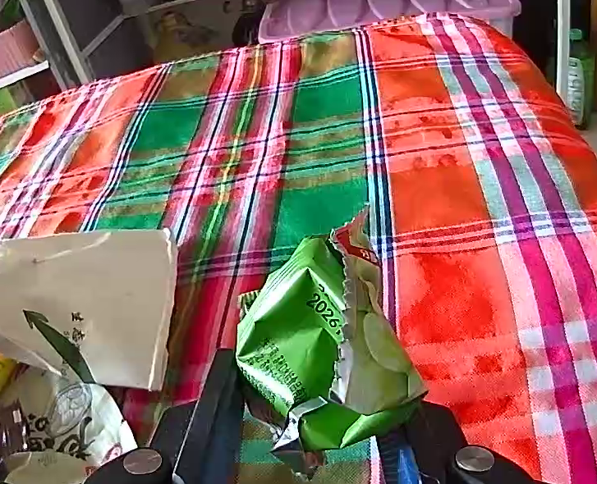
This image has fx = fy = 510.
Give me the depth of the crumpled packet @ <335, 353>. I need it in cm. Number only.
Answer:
9.0
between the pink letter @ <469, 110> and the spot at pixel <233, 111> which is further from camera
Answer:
not in this picture
